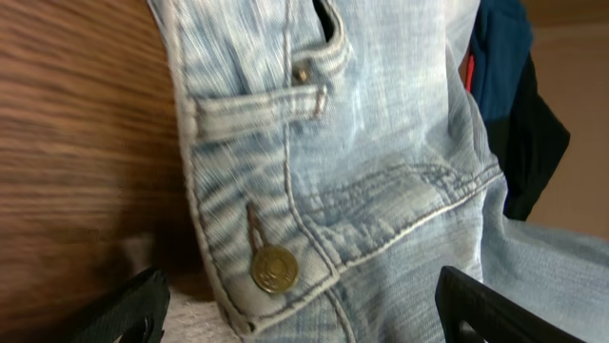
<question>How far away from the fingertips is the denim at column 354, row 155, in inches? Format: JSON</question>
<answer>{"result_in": 3.1}</answer>
